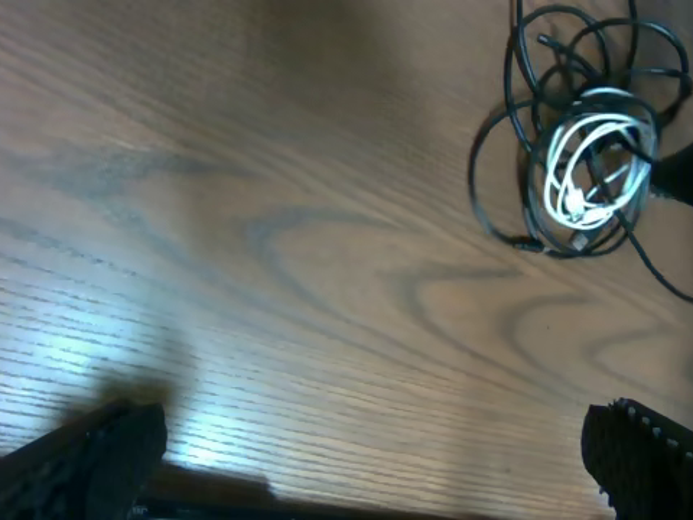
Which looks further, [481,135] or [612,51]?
[612,51]

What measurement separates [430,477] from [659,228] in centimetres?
30.1

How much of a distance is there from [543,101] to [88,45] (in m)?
0.308

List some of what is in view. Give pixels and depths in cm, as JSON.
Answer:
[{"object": "small plug", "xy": [526, 241], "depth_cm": 36.2}]

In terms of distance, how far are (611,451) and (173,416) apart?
26.5cm

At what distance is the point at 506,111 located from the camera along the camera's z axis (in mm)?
348

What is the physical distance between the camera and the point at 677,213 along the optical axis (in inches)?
16.43

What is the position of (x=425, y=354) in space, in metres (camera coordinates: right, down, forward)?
(0.058, 0.069, 0.342)

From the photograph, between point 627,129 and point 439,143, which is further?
point 627,129

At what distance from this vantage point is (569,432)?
15.50 inches

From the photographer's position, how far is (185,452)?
0.963 ft

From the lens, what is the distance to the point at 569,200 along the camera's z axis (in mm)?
357

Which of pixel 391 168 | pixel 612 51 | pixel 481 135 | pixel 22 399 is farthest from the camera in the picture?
pixel 612 51

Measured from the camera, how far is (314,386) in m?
0.317

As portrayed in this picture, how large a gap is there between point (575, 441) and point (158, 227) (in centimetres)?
37.6

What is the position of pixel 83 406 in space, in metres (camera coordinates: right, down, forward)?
(-0.149, 0.083, 0.274)

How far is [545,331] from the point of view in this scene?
376 mm

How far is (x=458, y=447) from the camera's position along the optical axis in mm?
357
